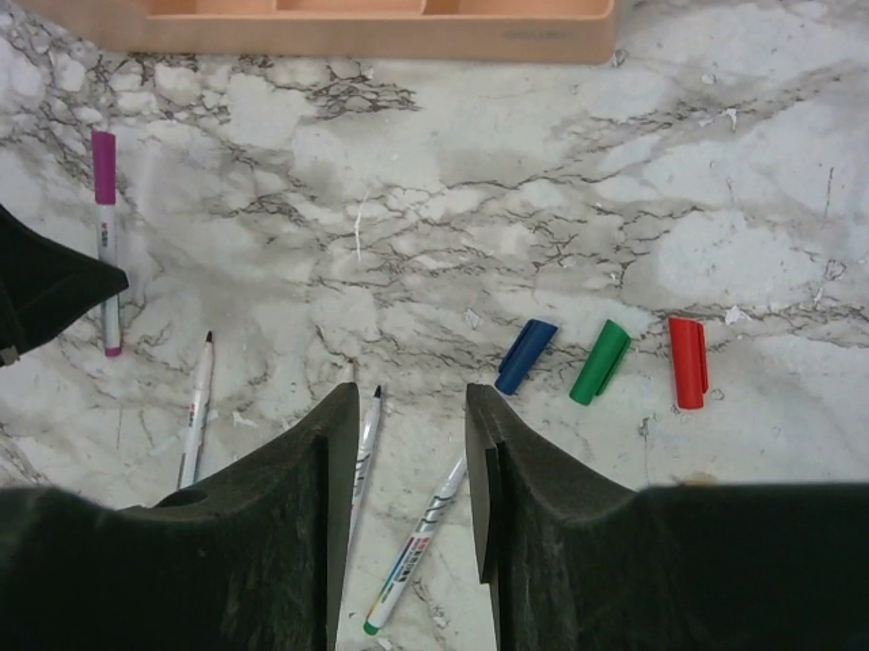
For an arm entering from the right edge of the camera's view, which of the red cap seen at (x=686, y=332) or the blue cap seen at (x=538, y=332) is first in line? Answer in JSON. -> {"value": "the red cap"}
If I stand where the camera is, which way do I move my hand to go from the green cap seen at (x=614, y=342) to the purple cap seen at (x=103, y=141), right or left? Answer in JSON. -> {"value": "left"}
Would nudging the purple cap seen at (x=103, y=141) a little to the right in the camera's view make the gap between the purple cap seen at (x=103, y=141) and the gripper smaller or larger? Answer in JSON. -> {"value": "smaller"}
To push the red cap seen at (x=686, y=332) aside, should the gripper travel along the left or right part of the frame? Answer in JSON. -> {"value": "right"}
